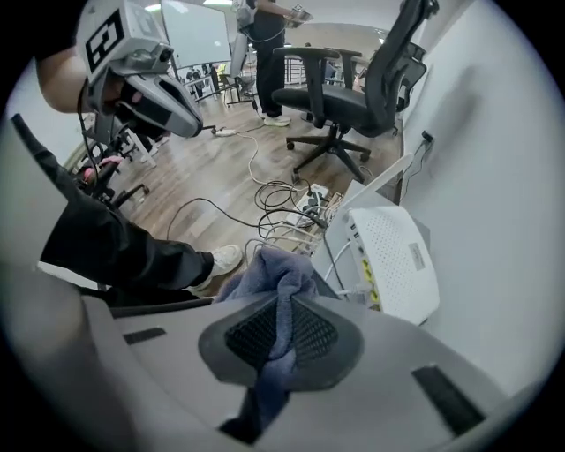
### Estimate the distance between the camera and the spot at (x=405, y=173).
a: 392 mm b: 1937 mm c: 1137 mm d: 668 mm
d

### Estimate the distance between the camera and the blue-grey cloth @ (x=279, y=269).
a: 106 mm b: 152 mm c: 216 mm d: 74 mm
a

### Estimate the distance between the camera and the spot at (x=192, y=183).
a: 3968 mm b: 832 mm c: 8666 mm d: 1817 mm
b

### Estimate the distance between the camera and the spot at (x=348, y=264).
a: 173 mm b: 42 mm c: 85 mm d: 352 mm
a

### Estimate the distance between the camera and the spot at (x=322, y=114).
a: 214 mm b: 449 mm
b

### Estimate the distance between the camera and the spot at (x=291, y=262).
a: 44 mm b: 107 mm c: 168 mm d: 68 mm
b

